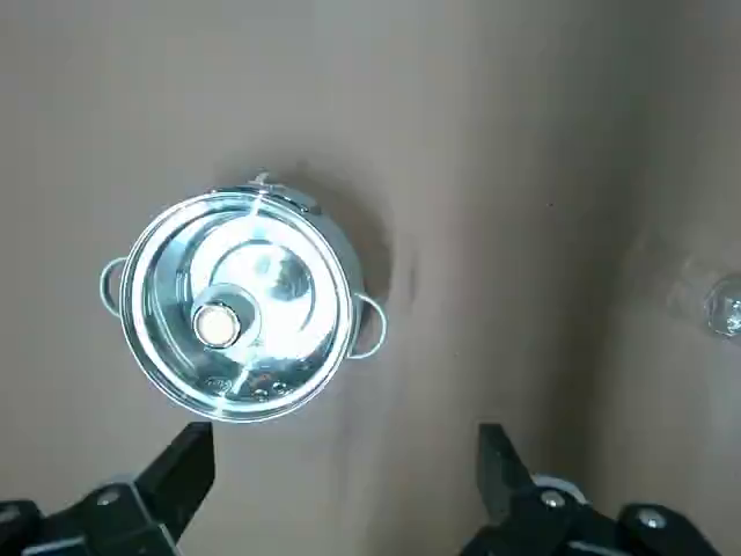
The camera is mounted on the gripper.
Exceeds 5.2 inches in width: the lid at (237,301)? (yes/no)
yes
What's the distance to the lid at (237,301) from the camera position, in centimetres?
The depth is 43 centimetres.
